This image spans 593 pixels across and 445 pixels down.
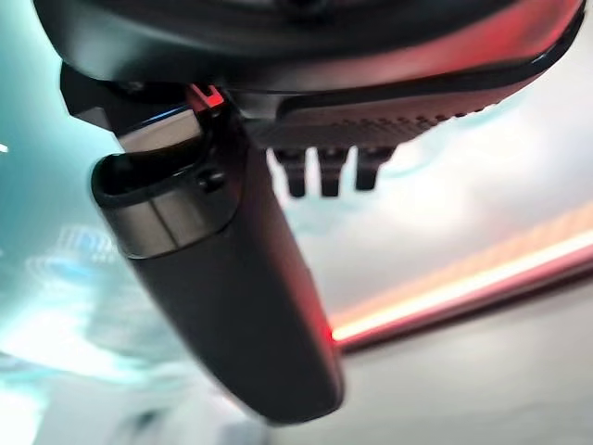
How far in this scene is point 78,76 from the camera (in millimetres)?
53

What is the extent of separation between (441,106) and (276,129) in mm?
36

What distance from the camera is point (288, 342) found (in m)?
0.08

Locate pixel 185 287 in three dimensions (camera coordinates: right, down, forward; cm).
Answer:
(-2.7, 1.4, 6.7)

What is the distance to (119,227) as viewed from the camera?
0.06 m

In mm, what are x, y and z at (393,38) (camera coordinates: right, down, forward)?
(16, -31, 45)

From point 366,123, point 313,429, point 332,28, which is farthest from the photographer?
point 313,429

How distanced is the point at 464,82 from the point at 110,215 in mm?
78

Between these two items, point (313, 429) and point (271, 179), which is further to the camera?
point (313, 429)

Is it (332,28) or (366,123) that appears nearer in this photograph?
(332,28)

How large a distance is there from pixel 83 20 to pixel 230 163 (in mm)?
32

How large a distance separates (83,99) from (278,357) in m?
0.07

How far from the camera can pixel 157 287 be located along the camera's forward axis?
6.7 centimetres

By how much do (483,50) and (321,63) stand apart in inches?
1.13

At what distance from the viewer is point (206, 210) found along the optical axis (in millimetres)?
60

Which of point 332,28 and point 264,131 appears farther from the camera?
point 264,131

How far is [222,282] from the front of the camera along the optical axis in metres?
0.07

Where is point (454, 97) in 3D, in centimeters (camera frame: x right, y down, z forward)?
(3.2, -2.7, 5.7)

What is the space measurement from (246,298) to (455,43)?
6.7 cm

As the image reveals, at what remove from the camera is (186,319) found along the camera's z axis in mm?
70

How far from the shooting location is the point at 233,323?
72 millimetres

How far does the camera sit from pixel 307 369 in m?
0.08

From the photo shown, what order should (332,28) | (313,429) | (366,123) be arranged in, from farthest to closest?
(313,429) → (366,123) → (332,28)
